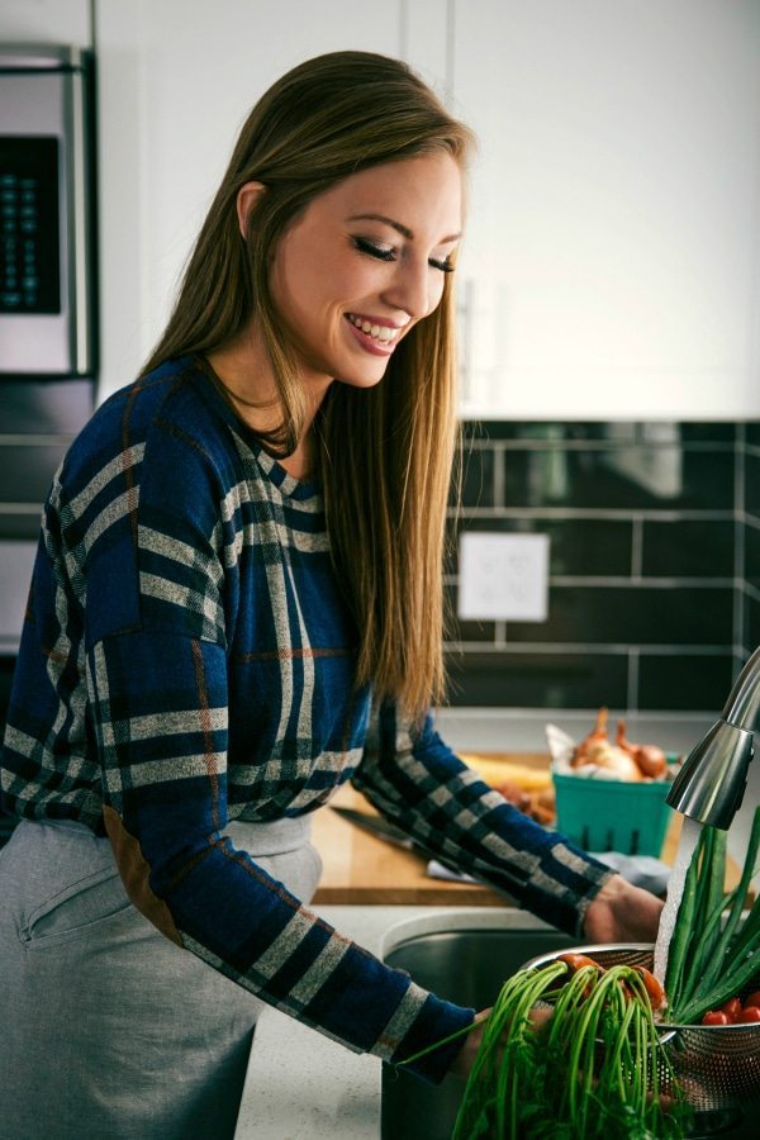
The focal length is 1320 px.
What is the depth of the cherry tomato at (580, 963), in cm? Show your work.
Opposite edges: (558, 959), (602, 968)
Actual span: about 3.4 cm
Apparent span = sqrt((602 - 558)^2 + (968 - 959)^2) = 45 px
Depth = focal length * actual span / apparent span = 1320 * 3.4 / 45 = 99.7 cm
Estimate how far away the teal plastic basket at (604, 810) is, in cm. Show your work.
Opposite edges: (555, 811), (670, 820)
Actual span: about 14.1 cm
Apparent span = sqrt((670 - 555)^2 + (820 - 811)^2) = 115 px
Depth = focal length * actual span / apparent span = 1320 * 14.1 / 115 = 161.8 cm
